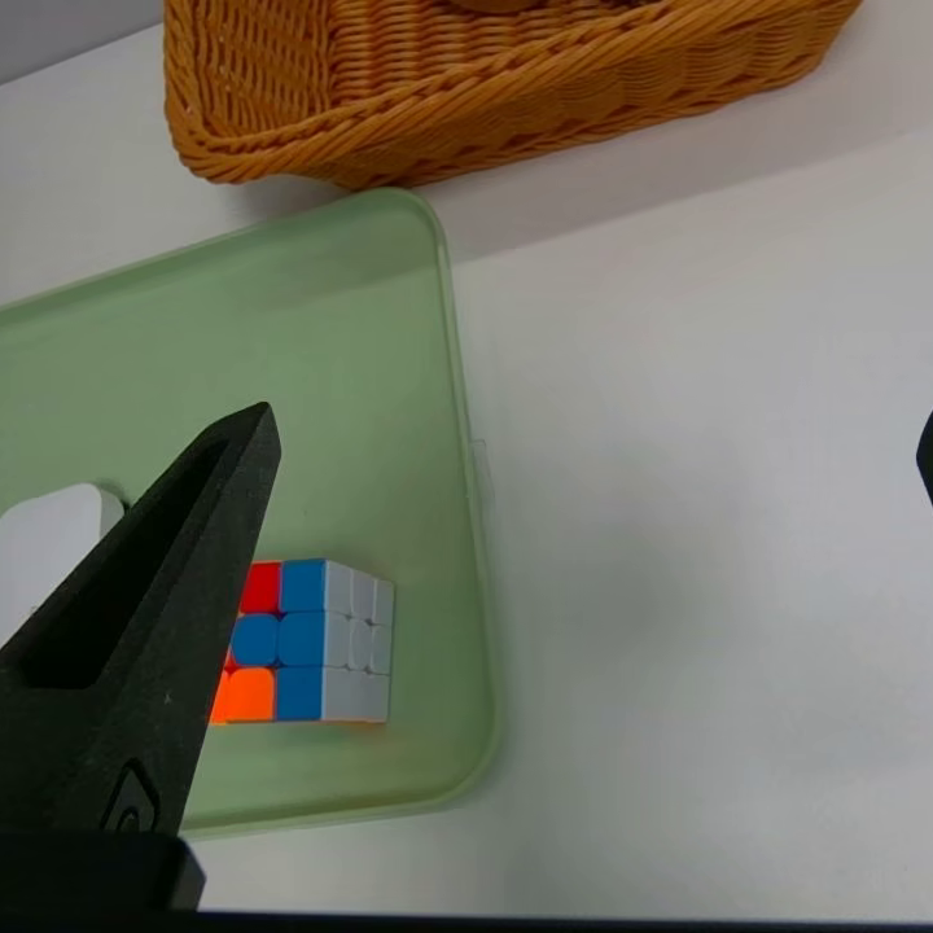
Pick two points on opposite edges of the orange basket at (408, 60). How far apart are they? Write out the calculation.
Actual span ≈ 23.9 cm
Edges: (167, 94), (749, 94)
Span in the image = 749 − 167 = 582 px
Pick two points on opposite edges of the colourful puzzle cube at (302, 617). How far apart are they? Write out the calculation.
Actual span ≈ 5.4 cm
Edges: (302, 560), (302, 721)
Span in the image = 721 − 560 = 161 px
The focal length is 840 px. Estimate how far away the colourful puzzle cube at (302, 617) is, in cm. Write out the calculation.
Depth = focal length × actual span / span in the image = 840 × 5.4 / 161 = 28.2 cm
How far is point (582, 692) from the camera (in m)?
0.314
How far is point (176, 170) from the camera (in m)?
0.443
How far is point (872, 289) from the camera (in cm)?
32.4
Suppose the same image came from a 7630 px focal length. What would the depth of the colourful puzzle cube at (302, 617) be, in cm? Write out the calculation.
Depth = focal length × actual span / span in the image = 7630 × 5.4 / 161 = 255.9 cm
